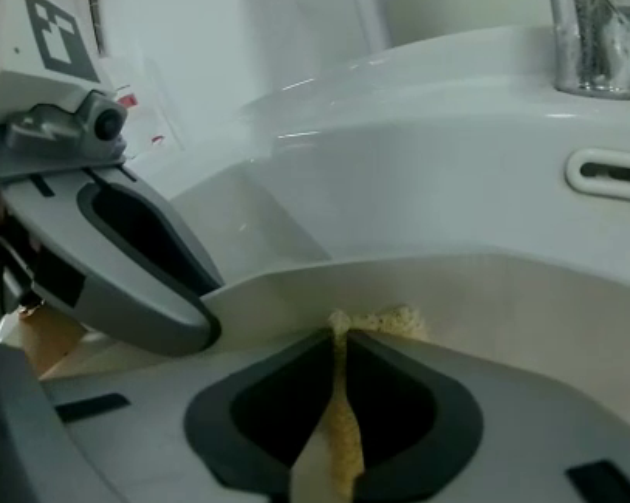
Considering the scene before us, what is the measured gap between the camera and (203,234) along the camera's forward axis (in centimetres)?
22.4

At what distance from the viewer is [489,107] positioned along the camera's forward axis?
7.7 cm

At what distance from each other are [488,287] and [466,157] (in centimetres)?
6.3

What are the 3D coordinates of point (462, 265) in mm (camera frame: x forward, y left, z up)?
(100, -70, -9)

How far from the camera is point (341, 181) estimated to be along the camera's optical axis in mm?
154

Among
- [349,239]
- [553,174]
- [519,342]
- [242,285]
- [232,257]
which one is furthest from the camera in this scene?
[232,257]

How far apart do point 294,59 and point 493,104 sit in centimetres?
24.6

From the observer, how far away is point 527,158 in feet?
0.22

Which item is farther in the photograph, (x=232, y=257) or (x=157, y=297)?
(x=232, y=257)

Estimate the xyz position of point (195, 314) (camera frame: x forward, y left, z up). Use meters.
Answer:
(0.091, 0.047, -0.026)

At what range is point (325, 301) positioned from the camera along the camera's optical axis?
0.426ft

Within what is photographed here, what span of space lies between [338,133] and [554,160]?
0.12m

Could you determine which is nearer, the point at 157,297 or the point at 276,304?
the point at 157,297

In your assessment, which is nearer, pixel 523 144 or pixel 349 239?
pixel 523 144

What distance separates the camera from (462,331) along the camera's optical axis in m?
0.11

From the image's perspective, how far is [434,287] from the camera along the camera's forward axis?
119 millimetres

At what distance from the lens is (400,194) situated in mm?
124

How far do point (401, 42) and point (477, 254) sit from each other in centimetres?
33.5

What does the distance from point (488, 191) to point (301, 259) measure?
0.18m

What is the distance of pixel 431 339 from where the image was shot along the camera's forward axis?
0.12 m

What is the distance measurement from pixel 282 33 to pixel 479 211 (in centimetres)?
29.6

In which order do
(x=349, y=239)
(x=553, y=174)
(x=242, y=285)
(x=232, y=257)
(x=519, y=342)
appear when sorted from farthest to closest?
(x=232, y=257), (x=349, y=239), (x=242, y=285), (x=519, y=342), (x=553, y=174)

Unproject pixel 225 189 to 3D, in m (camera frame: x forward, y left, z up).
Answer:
(0.226, 0.092, 0.060)
